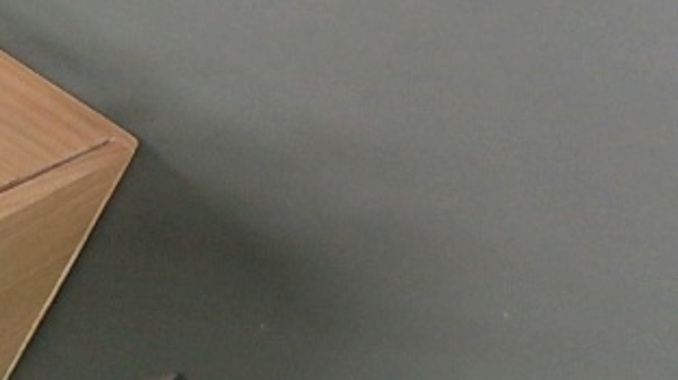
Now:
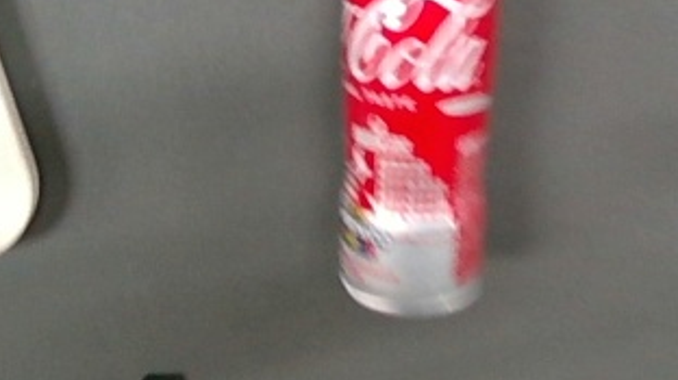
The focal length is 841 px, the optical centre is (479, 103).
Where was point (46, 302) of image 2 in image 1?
out of view
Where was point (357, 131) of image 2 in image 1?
out of view
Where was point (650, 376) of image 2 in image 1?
[455, 103]
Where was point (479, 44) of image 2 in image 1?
out of view
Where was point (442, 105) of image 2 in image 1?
out of view
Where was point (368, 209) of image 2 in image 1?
out of view
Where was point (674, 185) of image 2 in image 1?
out of view
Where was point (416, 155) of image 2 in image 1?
out of view
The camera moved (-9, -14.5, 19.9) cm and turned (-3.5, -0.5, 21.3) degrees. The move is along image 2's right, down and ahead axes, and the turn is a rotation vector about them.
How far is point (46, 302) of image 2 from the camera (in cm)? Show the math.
Same point in image 1: out of view, so can't triangulate
Depth ≈ 34.4 cm
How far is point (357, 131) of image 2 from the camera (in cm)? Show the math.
Same point in image 1: out of view, so can't triangulate
Depth ≈ 27.8 cm
